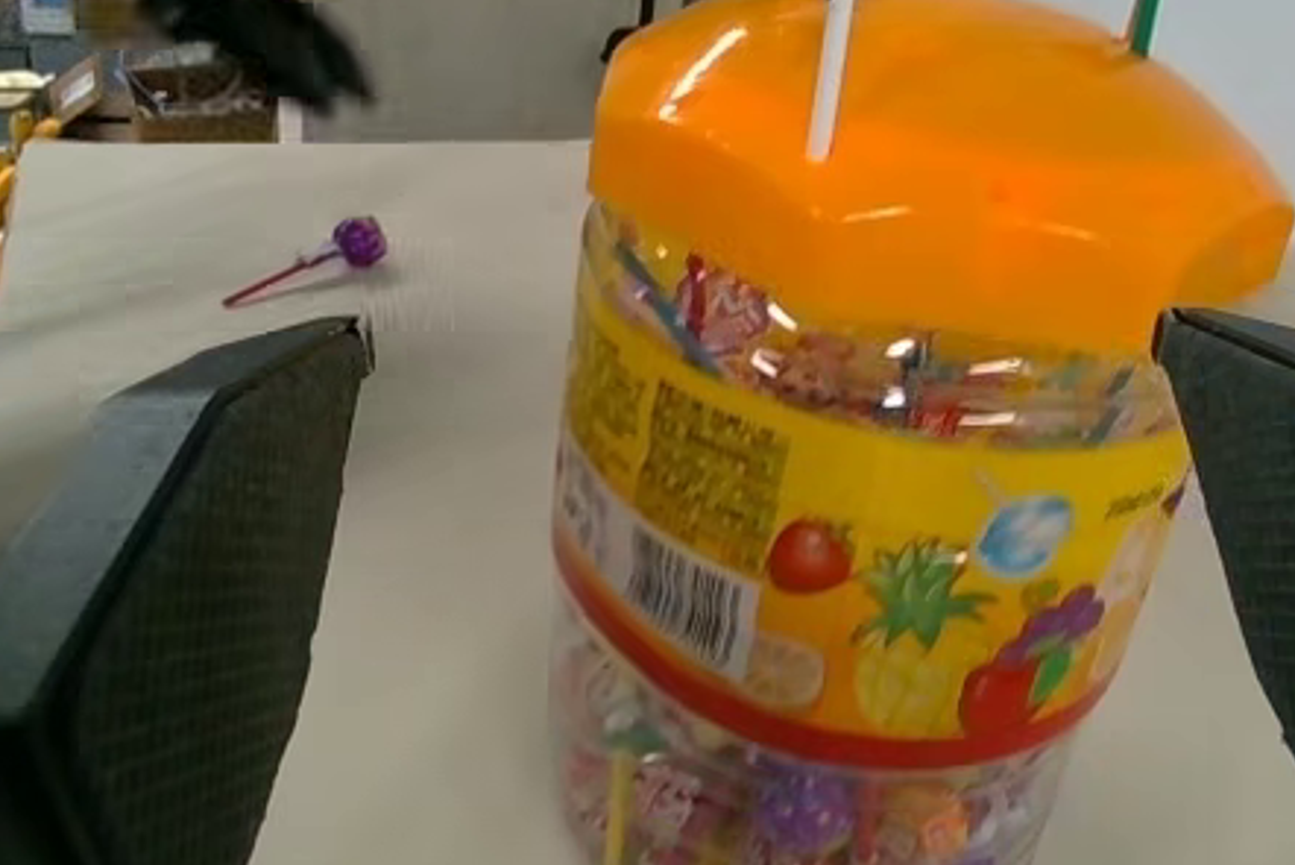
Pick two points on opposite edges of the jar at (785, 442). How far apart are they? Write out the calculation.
Actual span ≈ 13.0 cm
Edges: (569, 358), (1147, 583)
Span in the image = √((1147 - 569)² + (583 - 358)²) = 620 px
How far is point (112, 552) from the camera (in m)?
0.061
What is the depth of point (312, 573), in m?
0.087
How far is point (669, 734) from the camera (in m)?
0.250
